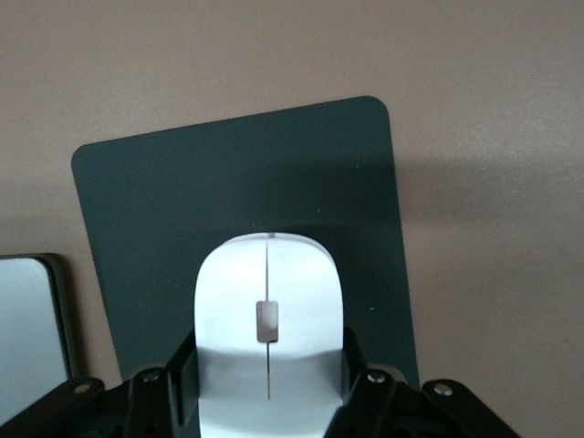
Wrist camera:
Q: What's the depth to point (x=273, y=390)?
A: 13.2 cm
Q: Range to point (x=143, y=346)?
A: 19.3 cm
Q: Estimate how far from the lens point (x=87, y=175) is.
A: 18.2 cm
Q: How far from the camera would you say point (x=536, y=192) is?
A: 17.4 cm
